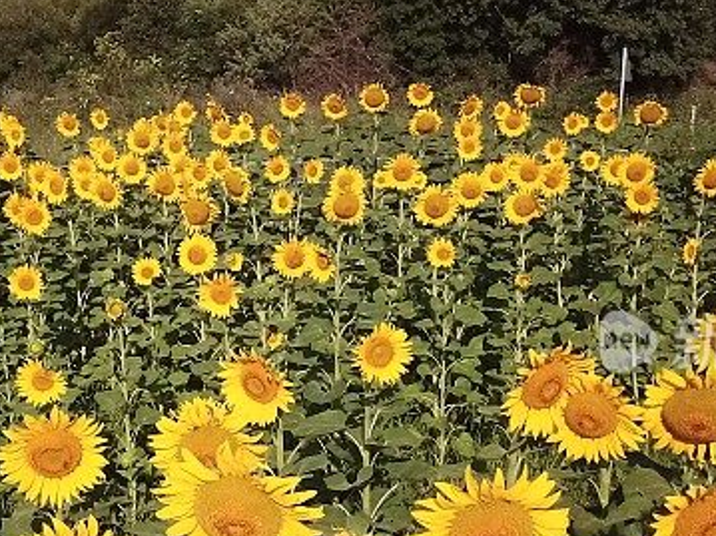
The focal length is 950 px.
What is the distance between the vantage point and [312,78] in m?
22.0

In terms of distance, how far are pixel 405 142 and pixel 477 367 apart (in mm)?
3039

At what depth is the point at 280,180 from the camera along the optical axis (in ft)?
24.5

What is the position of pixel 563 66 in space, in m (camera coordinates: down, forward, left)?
(-4.28, 21.54, -4.33)

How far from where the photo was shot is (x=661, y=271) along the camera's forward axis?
275 inches

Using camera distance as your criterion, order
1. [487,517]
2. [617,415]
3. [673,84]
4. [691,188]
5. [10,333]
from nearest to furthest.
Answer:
[487,517]
[617,415]
[10,333]
[691,188]
[673,84]

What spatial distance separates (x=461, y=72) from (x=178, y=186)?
15.7 meters

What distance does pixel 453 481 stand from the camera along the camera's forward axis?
349 centimetres

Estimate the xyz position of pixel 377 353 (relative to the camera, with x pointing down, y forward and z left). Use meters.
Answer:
(0.36, 4.02, -0.08)

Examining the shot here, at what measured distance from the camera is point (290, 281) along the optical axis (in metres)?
5.76

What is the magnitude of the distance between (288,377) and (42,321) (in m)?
1.62

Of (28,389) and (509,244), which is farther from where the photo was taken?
(509,244)

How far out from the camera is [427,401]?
15.5 ft

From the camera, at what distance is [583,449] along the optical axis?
2628 millimetres

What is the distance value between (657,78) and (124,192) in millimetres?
17046

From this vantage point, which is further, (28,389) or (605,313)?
(605,313)

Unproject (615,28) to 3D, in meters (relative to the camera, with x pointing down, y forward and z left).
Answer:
(-4.88, 20.87, -5.22)

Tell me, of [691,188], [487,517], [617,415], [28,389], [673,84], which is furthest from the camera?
[673,84]

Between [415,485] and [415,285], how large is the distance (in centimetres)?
269

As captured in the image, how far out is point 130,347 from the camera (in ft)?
19.1

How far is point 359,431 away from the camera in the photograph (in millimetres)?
3861

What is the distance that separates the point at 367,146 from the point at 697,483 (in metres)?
6.09

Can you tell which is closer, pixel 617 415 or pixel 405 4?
pixel 617 415
